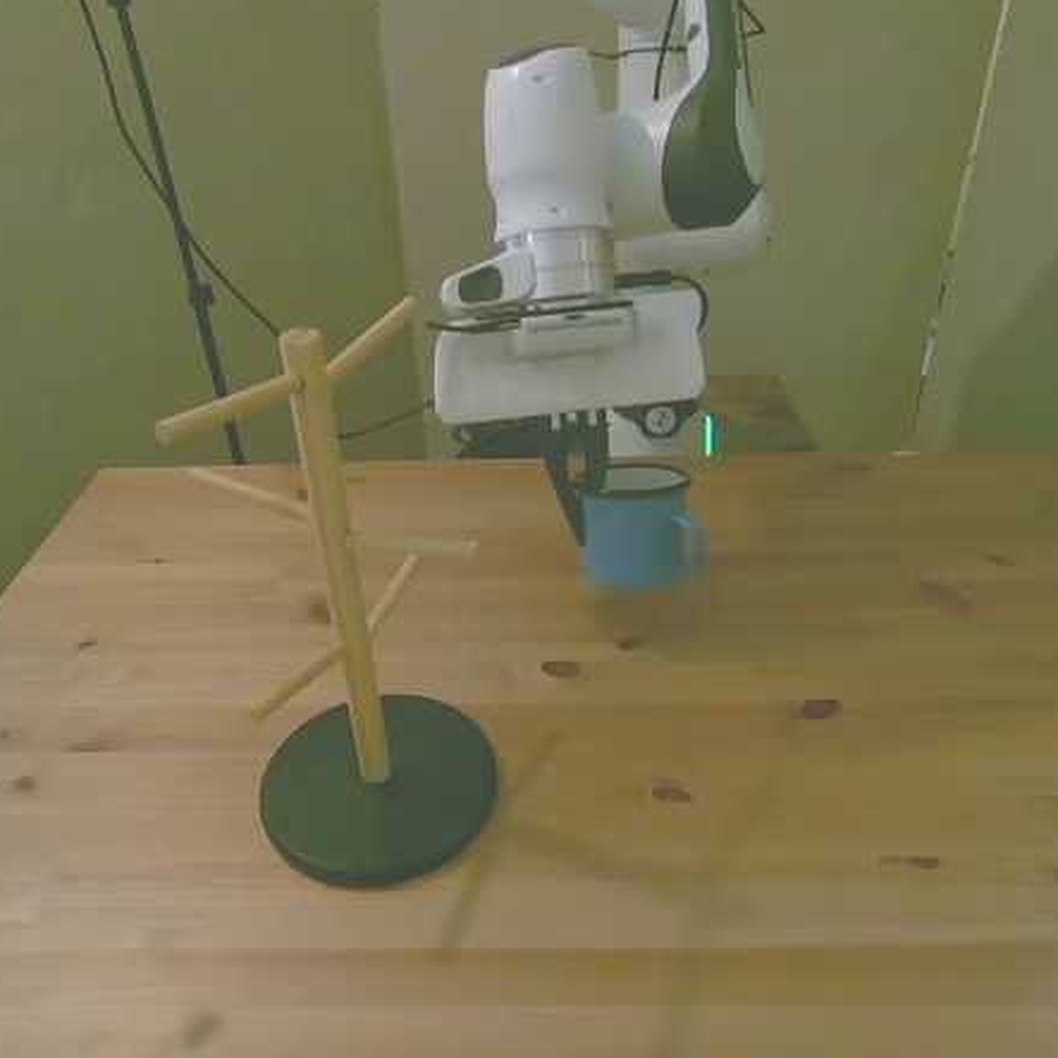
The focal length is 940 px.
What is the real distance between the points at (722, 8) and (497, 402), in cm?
34.3
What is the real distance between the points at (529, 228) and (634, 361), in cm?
12.1
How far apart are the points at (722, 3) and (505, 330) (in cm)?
30.4
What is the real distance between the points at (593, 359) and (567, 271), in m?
0.068
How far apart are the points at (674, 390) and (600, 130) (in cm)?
18.8
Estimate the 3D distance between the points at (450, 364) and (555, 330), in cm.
8.0
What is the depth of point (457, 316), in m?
0.666
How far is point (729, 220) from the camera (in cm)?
69.7
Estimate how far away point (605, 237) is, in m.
0.659
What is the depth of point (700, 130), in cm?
65.7
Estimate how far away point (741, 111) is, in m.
0.671
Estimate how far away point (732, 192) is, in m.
0.674
